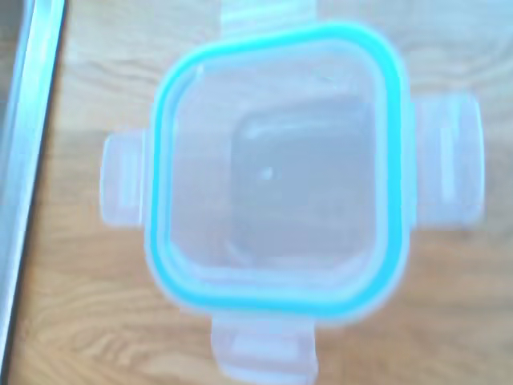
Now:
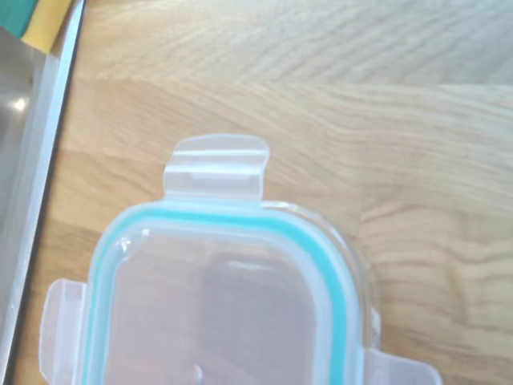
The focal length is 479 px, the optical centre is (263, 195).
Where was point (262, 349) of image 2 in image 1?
[294, 185]
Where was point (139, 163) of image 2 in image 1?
[152, 60]
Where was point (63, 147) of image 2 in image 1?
[64, 61]
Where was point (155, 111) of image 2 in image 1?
[165, 12]
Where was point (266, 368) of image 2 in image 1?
[299, 199]
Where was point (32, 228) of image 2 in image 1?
[36, 140]
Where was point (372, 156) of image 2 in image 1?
[375, 14]
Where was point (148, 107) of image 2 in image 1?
[157, 10]
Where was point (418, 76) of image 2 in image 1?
out of view
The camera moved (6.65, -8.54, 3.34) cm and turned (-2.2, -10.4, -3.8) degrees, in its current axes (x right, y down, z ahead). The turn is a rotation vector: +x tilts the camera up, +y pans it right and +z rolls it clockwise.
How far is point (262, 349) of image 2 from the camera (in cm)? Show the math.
Match in image 1: (294, 185)
Lens distortion: small
With the camera's turn undone = (294, 185) rotated by (2.2, 10.4, 3.8) degrees = (385, 171)
Disparity in y = 171 - 349 = -178 px
Pixels from centre = 171 - 195 = -24 px
Depth = (focal length * move down - pixels from centre * move ahead) / disparity = (479 * (-8.54) - (-24) * 3.34) / (-178) = (-4090.66 - (-80.16)) / (-178) = -4010.5 / (-178) = 22.5 cm
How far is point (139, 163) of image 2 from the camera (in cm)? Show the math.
Match in image 1: (152, 60)
Lens distortion: small
With the camera's turn undone = (152, 60) rotated by (2.2, 10.4, 3.8) degrees = (250, 39)
Disparity in y = 39 - 163 = -124 px
Pixels from centre = 39 - 195 = -156 px
Depth = (focal length * move down - pixels from centre * move ahead) / disparity = (479 * (-8.54) - (-156) * 3.34) / (-124) = (-4090.66 - (-521.04)) / (-124) = -3569.62 / (-124) = 28.8 cm
